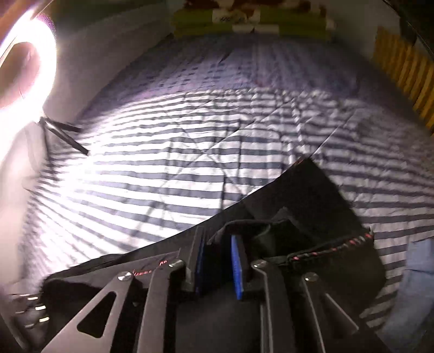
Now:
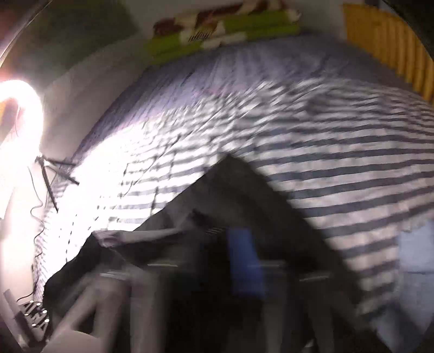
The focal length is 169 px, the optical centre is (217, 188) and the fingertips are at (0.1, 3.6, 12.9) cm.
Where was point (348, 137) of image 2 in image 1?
[383, 164]
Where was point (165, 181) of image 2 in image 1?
[233, 170]
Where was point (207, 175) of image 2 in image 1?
[289, 174]
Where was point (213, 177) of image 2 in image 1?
[295, 178]
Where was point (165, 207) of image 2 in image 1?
[243, 200]
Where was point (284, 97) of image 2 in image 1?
[339, 112]
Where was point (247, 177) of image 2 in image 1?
[324, 184]
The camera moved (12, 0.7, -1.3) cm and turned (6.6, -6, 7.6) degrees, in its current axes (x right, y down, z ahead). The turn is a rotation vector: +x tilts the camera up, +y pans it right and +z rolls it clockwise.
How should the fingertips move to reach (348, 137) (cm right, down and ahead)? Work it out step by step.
Match in image 1: (383, 164)
Lens distortion: too large to triangulate
Depth ≈ 16.4 cm
Right of the camera ≈ 17.1 cm
Down from the camera ≈ -6.7 cm
Offset = (right, down, depth) − fingertips = (17.1, -6.7, 16.4) − (0.1, 3.6, 12.9) = (17.0, -10.3, 3.5) cm
Is that point where the fingertips would close? no
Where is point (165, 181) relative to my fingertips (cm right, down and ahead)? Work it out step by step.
Match in image 1: (233, 170)
Lens distortion: small
Corrected for the turn = (233, 170) rotated by (-6.6, 6, -7.6) degrees = (250, 186)
Parallax in x = 250 − 165 = 85 px
Pixels from centre = 250 − 217 = 33 px
Depth = (focal length × move right − pixels from centre × move ahead) / parallax = (169 × 12 − 33 × (-1.3)) / 85 = (2028 − (-42.9)) / 85 = 2070.9 / 85 = 24.4 cm
Right of the camera ≈ -7.9 cm
Down from the camera ≈ -1.1 cm
Offset = (right, down, depth) − fingertips = (-7.9, -1.1, 24.4) − (0.1, 3.6, 12.9) = (-8.0, -4.7, 11.5) cm
Is that point where the fingertips would close? no
